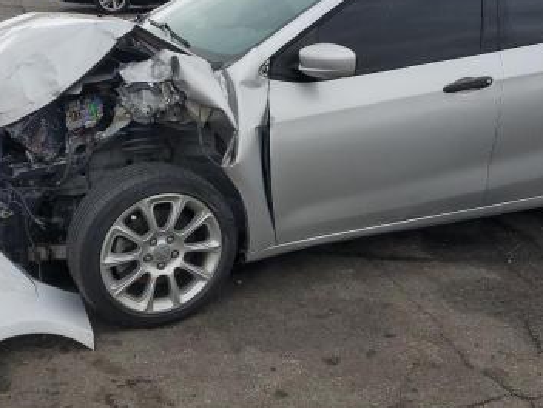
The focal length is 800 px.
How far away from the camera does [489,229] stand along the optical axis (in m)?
4.76

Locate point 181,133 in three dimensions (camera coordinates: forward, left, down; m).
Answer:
(3.64, 0.41, -0.32)

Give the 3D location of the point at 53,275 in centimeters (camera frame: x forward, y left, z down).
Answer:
(390, 105, 35)

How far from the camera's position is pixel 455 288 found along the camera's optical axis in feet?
13.1

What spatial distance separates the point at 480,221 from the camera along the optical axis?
16.0 ft

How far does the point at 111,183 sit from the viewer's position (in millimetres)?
3360

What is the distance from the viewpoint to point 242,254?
3734 mm

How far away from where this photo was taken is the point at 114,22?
3705 mm

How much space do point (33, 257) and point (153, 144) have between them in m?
0.72

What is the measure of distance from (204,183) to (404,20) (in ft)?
4.21

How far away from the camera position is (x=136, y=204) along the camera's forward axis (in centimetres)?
334

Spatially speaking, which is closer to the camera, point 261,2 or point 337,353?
point 337,353

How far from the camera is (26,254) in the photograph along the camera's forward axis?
3.50 m

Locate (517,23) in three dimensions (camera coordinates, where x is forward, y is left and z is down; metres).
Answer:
(4.07, -1.26, -0.92)

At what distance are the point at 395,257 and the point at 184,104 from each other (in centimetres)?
153

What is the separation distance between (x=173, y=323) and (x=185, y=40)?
1.48 metres

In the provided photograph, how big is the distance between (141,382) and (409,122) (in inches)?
66.6

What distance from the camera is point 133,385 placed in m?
3.11

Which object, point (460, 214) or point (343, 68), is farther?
point (460, 214)

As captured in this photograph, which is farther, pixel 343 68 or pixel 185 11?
pixel 185 11

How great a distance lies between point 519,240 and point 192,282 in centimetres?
207
